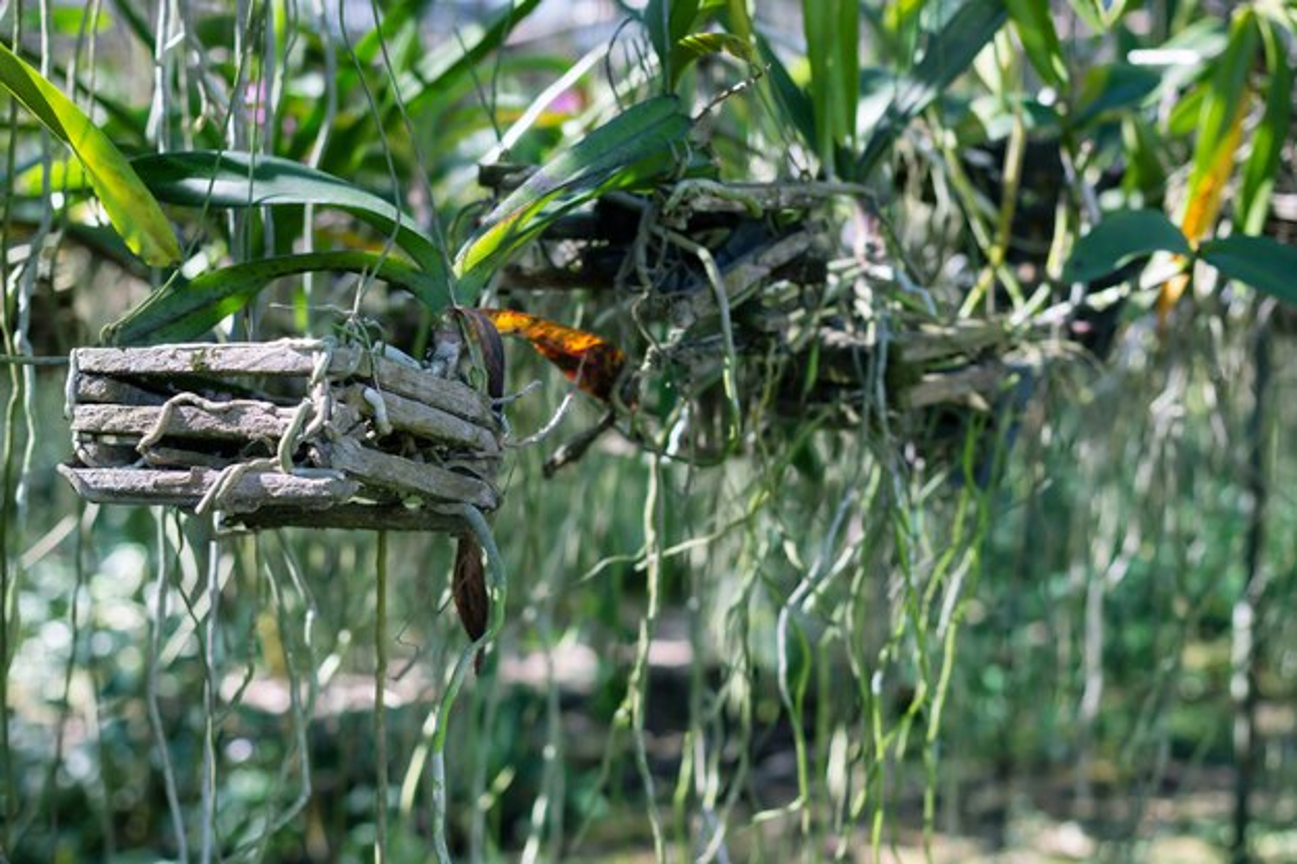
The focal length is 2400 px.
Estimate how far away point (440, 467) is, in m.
0.901
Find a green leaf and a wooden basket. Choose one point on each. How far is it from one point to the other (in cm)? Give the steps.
Green leaf: pixel (245, 282), depth ≈ 96.0 cm
Wooden basket: pixel (280, 436), depth ≈ 84.4 cm
Gap across the image ≈ 6.9 cm
Depth gap = 96.0 - 84.4 = 11.6 cm
Distance = sqrt(gap across the image^2 + depth gap^2) = sqrt(6.9^2 + 11.6^2) = 13.5 cm
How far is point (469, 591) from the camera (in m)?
0.956
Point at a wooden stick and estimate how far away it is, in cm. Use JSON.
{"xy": [204, 481], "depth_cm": 85.0}
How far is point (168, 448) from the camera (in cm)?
86.3
